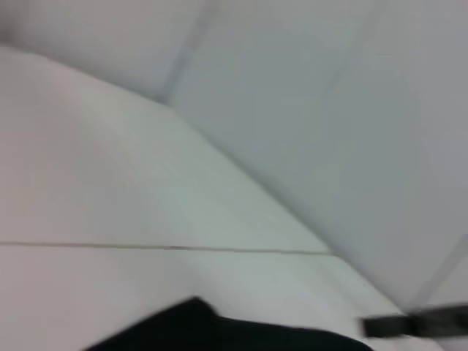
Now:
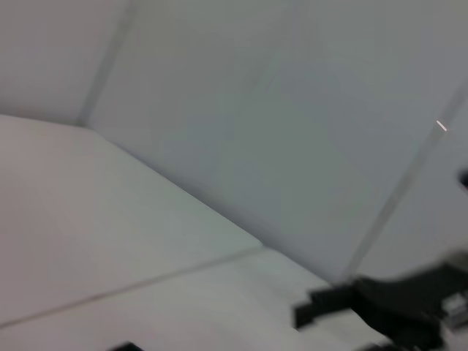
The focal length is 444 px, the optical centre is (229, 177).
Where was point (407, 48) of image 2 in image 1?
out of view
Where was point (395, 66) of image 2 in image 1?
out of view
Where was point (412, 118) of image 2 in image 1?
out of view
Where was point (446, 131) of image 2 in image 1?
out of view
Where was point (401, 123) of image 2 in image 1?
out of view
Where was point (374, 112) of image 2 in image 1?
[449, 117]
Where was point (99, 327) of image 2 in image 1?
[152, 265]
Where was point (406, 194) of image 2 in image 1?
out of view
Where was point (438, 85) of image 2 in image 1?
out of view
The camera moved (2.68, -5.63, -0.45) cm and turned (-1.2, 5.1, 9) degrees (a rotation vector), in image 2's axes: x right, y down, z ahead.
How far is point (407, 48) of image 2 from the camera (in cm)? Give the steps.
Match in image 1: out of view, so can't triangulate
Estimated depth ≈ 79.6 cm
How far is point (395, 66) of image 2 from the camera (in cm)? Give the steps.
Match in image 1: out of view, so can't triangulate
Estimated depth ≈ 80.4 cm
